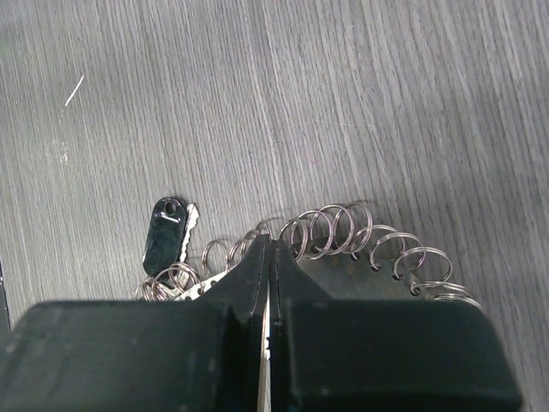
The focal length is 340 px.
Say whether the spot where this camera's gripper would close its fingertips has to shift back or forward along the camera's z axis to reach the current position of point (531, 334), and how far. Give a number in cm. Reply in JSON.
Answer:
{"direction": "back", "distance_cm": 1.9}

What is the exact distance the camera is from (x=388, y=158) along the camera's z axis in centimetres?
14.6

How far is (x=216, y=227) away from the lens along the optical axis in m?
0.178

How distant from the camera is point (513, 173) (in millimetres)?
130

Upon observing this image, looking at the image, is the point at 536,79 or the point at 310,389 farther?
the point at 536,79

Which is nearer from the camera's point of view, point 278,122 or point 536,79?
point 536,79

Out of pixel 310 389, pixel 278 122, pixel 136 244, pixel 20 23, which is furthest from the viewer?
pixel 20 23

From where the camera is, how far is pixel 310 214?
6.30 inches

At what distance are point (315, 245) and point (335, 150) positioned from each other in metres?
0.045

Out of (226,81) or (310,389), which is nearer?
(310,389)

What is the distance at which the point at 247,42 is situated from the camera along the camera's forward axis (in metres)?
0.167

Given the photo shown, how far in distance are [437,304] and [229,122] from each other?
0.503 ft

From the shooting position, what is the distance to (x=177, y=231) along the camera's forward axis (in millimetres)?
185

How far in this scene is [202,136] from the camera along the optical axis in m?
0.179

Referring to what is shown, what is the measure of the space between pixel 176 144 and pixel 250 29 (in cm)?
7.1

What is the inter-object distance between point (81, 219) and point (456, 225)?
212 mm

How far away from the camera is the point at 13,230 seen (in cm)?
23.7

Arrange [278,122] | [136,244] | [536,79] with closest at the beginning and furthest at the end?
[536,79] < [278,122] < [136,244]

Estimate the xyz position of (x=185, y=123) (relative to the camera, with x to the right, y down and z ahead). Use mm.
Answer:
(-49, -45, 182)

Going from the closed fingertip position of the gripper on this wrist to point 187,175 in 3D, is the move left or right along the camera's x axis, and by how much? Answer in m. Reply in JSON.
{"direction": "left", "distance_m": 0.045}

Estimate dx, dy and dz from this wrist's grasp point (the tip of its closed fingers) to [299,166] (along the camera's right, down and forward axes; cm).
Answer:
(1.4, -3.6, 1.1)

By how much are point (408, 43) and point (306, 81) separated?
46 mm

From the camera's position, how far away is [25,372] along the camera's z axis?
3.0 cm

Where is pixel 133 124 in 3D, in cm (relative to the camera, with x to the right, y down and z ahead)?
(-8.3, -4.7, 19.5)

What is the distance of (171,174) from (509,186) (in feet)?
0.528

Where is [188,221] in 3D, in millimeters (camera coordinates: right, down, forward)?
(-48, 9, 183)

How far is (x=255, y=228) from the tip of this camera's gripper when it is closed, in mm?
23
